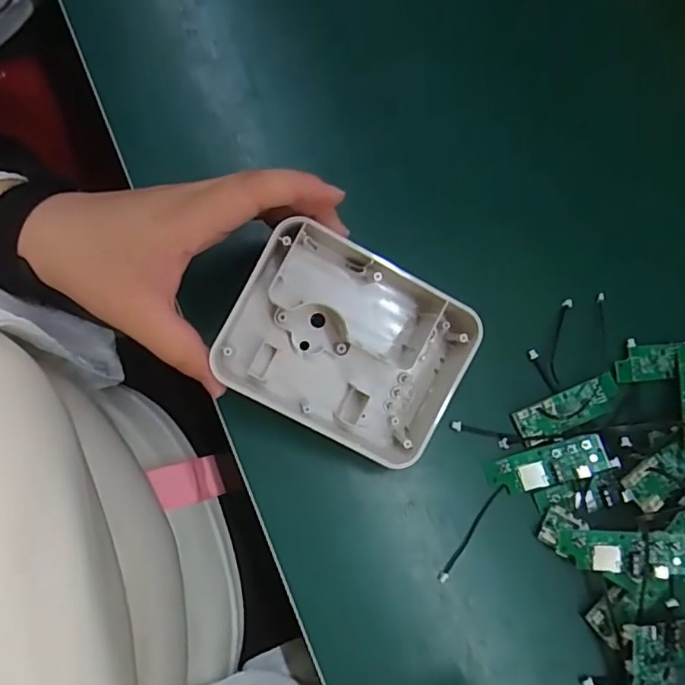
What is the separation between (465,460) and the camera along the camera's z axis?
0.338m

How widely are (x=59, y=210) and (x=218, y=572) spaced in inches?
10.52

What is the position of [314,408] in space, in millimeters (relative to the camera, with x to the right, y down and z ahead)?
(-17, 39, 328)

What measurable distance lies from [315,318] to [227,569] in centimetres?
21.0

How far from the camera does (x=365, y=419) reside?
0.332 metres

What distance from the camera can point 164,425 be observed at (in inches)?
16.69

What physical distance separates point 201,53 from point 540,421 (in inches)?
13.96

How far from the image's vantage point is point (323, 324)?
32.7 centimetres

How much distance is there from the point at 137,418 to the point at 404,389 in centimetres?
20.9

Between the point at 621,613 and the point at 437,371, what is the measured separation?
0.171 metres

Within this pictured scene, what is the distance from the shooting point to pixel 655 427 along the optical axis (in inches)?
13.47

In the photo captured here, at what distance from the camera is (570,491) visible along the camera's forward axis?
332mm

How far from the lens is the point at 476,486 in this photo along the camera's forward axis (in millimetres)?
335

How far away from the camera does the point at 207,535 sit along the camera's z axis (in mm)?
397

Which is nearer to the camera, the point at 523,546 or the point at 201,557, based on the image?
the point at 523,546

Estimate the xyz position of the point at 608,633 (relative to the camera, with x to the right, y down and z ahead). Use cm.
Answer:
(15.1, 16.5, 31.0)

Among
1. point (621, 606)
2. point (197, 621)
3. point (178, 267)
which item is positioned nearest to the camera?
point (178, 267)

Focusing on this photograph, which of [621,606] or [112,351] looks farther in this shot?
[112,351]

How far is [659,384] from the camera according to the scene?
14.02 inches

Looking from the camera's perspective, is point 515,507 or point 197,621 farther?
point 197,621

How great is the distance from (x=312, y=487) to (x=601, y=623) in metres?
0.181

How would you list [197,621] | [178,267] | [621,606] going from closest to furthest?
[178,267] → [621,606] → [197,621]

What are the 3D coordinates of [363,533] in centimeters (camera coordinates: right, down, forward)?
(1.3, 11.5, 32.9)
